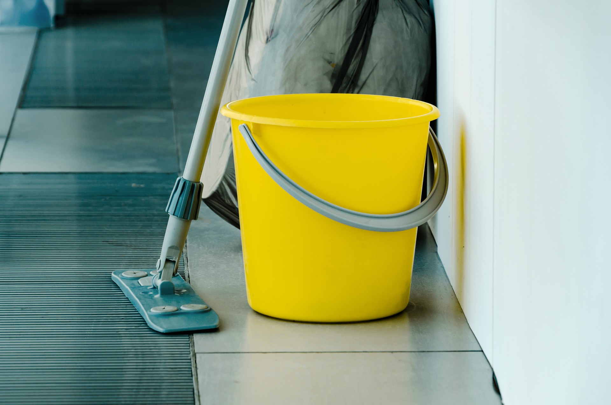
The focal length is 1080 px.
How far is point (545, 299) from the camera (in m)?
1.119
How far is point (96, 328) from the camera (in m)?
1.453
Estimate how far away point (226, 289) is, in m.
1.598
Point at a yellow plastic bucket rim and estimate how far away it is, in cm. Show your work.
Pixel: (292, 122)
Edges: (221, 111), (438, 113)
Size in the image = √((438 − 221)² + (113 − 111)²) = 217 px
Actual size ≈ 28.2 cm
Distance = focal length × actual size ÷ size in the image = 1080 × 28.2 ÷ 217 = 140.4 cm
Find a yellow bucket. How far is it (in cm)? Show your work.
Pixel: (330, 202)
Edges: (321, 321), (340, 95)
Size in the image = √((340 − 321)² + (321 − 95)²) = 227 px
Actual size ≈ 29.9 cm
Distance = focal length × actual size ÷ size in the image = 1080 × 29.9 ÷ 227 = 142.3 cm
